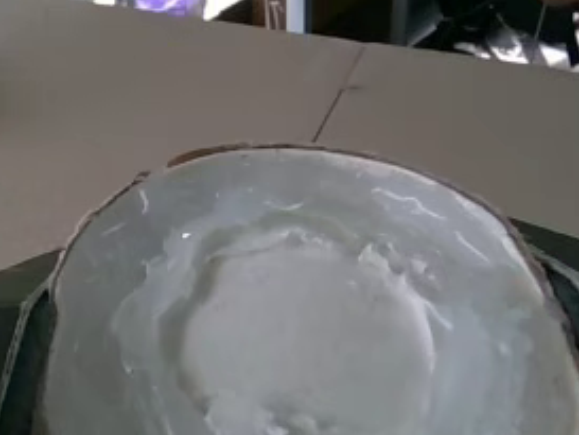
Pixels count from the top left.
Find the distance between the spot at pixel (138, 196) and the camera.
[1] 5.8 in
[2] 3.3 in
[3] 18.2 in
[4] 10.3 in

2

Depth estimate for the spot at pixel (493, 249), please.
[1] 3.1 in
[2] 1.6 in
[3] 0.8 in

1

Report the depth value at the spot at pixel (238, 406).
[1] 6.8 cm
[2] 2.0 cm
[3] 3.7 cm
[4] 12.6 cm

1

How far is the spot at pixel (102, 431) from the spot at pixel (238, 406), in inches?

0.4 in

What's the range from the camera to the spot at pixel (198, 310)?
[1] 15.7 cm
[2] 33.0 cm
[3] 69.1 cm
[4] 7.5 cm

4

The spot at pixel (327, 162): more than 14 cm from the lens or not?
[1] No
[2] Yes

1

